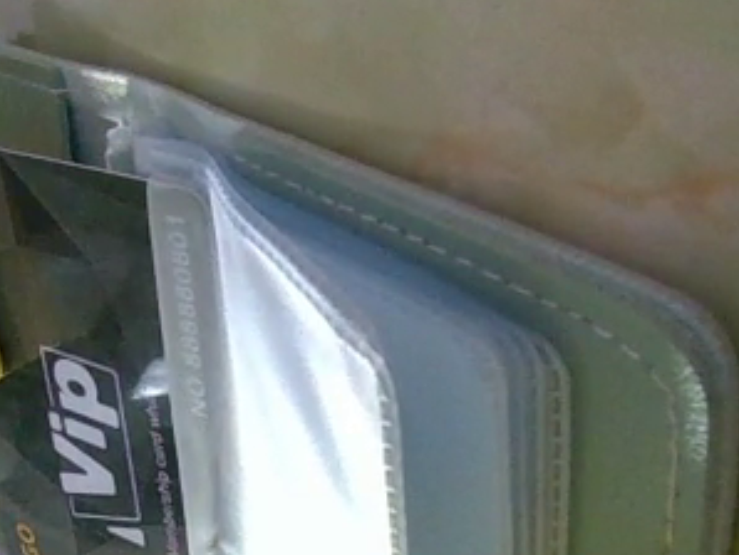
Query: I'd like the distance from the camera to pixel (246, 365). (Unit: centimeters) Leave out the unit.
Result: 10.6
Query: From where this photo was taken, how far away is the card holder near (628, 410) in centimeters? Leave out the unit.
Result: 6.8
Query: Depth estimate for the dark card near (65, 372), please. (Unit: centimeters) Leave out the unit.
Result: 13.5
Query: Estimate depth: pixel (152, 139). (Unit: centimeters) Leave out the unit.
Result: 11.2
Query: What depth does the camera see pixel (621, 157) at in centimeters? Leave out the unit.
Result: 6.5
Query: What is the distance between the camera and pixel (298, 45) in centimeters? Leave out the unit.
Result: 9.2
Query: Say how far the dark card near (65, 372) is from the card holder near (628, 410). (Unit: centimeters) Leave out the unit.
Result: 9.0
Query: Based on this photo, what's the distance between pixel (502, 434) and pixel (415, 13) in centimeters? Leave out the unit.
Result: 3.4
